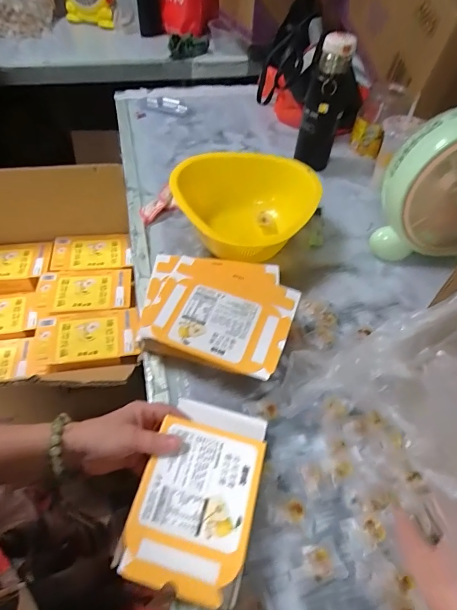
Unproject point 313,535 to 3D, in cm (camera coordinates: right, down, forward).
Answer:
(8.4, 22.9, 35.9)

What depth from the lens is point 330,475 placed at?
0.38m

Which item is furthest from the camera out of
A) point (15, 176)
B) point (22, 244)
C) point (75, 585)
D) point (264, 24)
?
point (264, 24)

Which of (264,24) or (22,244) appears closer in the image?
(22,244)

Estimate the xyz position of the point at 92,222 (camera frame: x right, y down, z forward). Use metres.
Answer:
(-0.285, -0.171, 0.756)

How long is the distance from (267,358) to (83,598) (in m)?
0.32

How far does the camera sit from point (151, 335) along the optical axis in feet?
1.43

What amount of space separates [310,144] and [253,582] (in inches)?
29.10

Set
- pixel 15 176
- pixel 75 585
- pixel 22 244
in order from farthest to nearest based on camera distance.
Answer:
pixel 22 244 → pixel 15 176 → pixel 75 585

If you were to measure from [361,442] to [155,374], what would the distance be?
0.26 meters

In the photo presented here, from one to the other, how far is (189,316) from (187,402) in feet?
0.34

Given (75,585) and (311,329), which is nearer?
(75,585)

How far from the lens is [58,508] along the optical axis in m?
0.46

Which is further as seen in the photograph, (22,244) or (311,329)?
(22,244)

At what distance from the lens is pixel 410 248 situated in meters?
0.61

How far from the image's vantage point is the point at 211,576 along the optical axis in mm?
295

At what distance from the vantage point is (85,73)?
1.20 metres

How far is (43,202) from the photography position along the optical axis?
0.70 m

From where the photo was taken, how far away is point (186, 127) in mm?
897

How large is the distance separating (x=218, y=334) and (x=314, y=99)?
0.52m

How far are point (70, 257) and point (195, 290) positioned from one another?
0.39 metres

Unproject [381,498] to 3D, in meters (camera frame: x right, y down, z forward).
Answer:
(0.152, 0.194, 0.363)

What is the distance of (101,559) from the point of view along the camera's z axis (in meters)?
0.43
